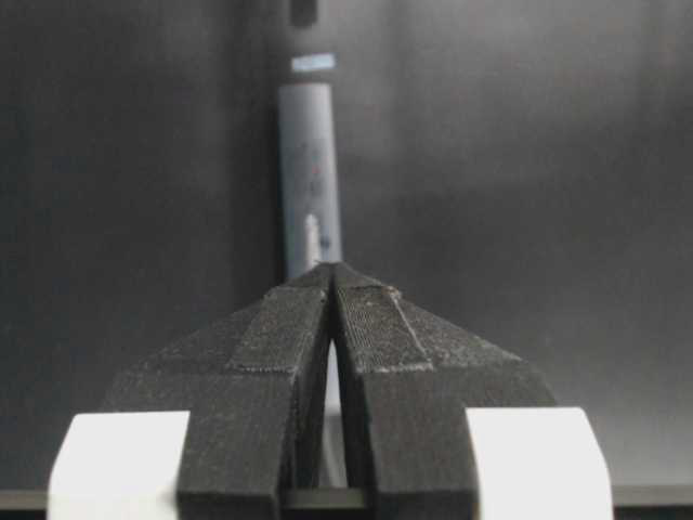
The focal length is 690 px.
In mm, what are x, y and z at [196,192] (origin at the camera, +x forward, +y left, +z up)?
(296, 59, 27)

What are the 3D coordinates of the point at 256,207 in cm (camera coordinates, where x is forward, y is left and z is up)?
(29.8, 3.4, 2.1)

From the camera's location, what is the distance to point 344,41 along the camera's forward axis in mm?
301

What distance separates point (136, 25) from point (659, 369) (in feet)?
0.902

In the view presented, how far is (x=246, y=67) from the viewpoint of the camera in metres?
0.296

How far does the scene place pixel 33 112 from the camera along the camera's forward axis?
0.946ft

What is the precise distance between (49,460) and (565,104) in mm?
273

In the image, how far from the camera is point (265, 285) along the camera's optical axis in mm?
295

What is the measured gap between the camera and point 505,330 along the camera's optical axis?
1.011 feet

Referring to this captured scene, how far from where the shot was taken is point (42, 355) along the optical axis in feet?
0.950

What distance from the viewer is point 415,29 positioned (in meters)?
0.302

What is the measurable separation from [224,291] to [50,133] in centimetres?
9.9

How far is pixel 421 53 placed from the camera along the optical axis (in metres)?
0.303

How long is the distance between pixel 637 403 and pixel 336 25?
216 millimetres

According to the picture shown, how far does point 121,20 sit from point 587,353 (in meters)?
0.248

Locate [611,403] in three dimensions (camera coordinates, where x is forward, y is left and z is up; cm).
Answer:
(30.9, -12.5, -6.7)

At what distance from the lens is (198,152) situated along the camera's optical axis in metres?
0.295

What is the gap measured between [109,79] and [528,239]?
7.66 inches
